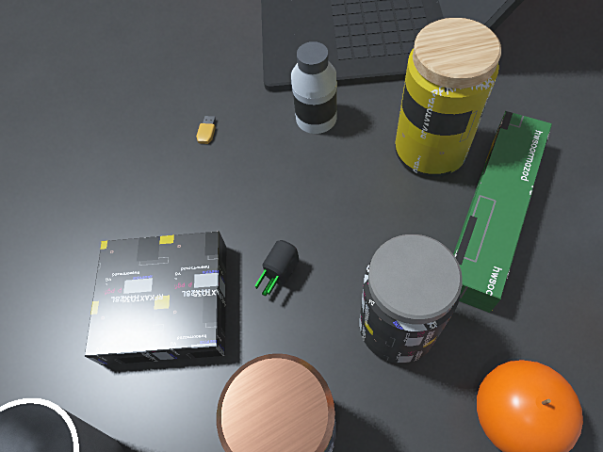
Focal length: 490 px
Q1. does the box at (158, 299) sit closer to the lens than the plug at (206, 130) does
A1. Yep.

Q2. What's the additional depth of the point at (319, 25) compared with the point at (511, 409) (centimeters)? Number only.
A2. 26.3

Q3. Quick one: depth of the point at (527, 191) (centimeters)? Number only.
A3. 44.7

Q4. How far off is the charger at (279, 266) from whoever took this picture (centimeters)? Number only.
A4. 43.3

Q5. whether the point at (108, 340) is farther from the viewer than the point at (210, 126)
A5. Nope.

Q6. How far is the plug at (206, 130) to the charger at (279, 266) (centimeters)? Number only.
A6. 19.8

Q7. Between the point at (565, 111) and the point at (352, 324), which is further from where the shot was taken?
A7. point at (565, 111)

Q8. If you stretched a string from the box at (158, 299) straight to the point at (319, 25), how long would it be (centimeters)? Number only.
A8. 38.4

